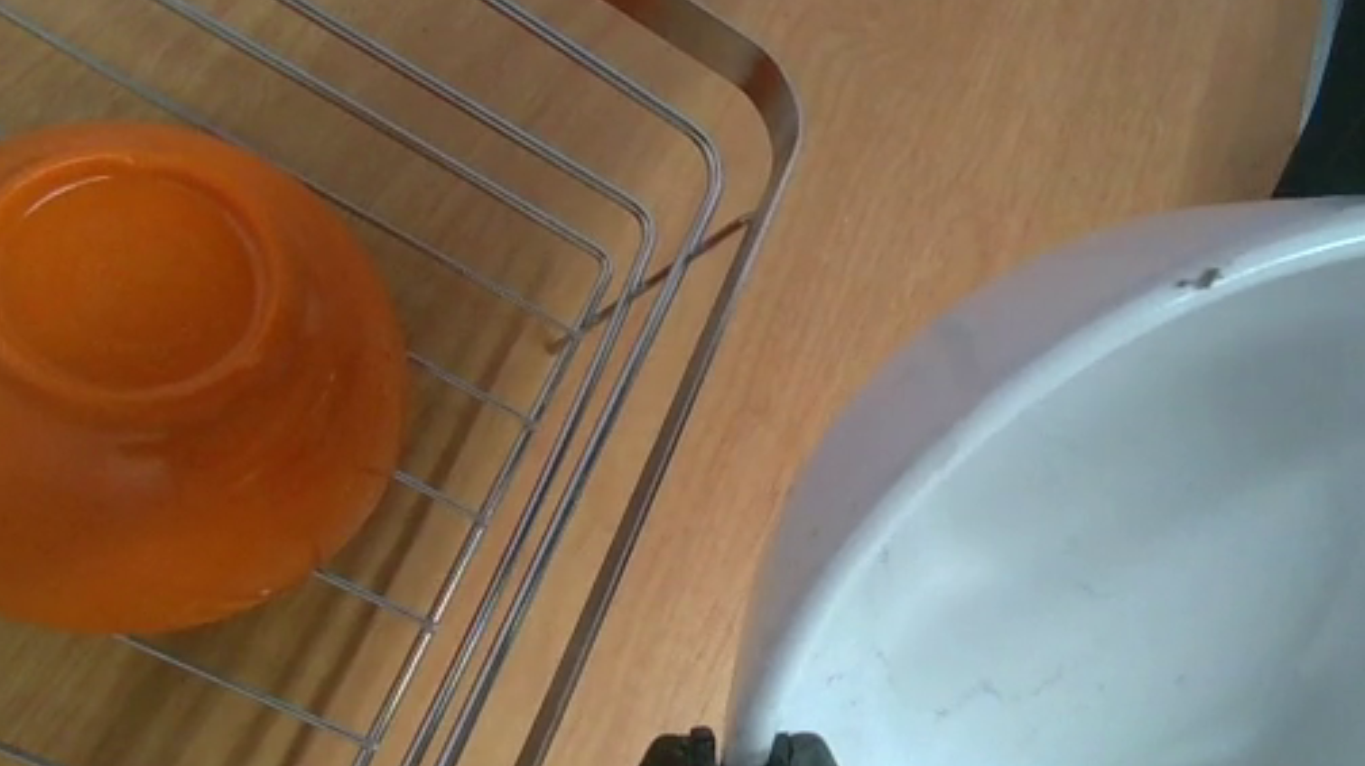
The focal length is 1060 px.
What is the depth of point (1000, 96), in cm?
45.2
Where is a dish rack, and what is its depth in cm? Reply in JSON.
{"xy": [540, 131], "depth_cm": 34.7}
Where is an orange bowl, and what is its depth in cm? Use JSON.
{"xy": [136, 366], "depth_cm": 19.6}
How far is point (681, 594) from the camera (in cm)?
31.3
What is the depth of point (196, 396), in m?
0.199
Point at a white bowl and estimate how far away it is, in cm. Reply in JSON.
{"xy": [1179, 610], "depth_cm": 13.7}
